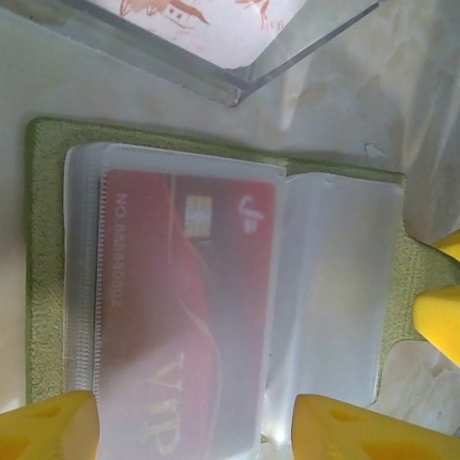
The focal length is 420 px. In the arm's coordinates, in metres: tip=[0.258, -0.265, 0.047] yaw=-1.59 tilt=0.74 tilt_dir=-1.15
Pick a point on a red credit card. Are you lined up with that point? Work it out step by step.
Red credit card: pixel (179, 310)
Going straight down, the gripper lands at: (143, 381)
Offset right in the image ≈ 0.011 m
Offset up in the image ≈ 0.017 m
Image right, in the arm's axes = (cos(yaw), sin(yaw)) = (cos(-1.59), sin(-1.59)) = (-0.019, -1.000)
Image up, in the arm's axes = (-sin(yaw), cos(yaw)) = (1.000, -0.019)
Move = offset right · image right + offset up · image up = 0.011 · (-0.019, -1.000) + 0.017 · (1.000, -0.019) = (0.017, -0.011) m
New position = tip + move = (0.258, -0.265) + (0.017, -0.011) = (0.275, -0.276) m
Distance to move = √(0.017² + (-0.011)²) = 0.02025 m
Lined up (within 0.02 m)? 0.02025 ≥ 0.02, so no
